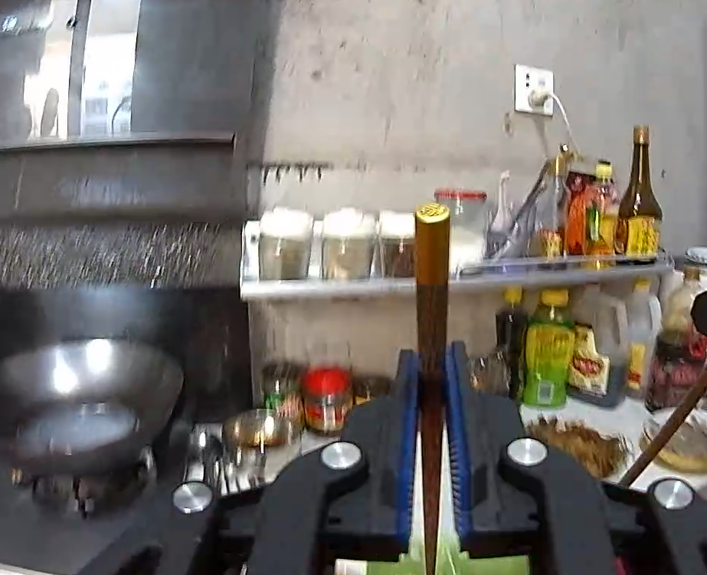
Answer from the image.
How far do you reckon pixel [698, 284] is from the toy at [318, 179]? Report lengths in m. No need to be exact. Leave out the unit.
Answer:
Not visible.
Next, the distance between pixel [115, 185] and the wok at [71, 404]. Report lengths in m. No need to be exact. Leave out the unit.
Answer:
0.36
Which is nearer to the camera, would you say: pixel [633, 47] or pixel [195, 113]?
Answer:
pixel [195, 113]
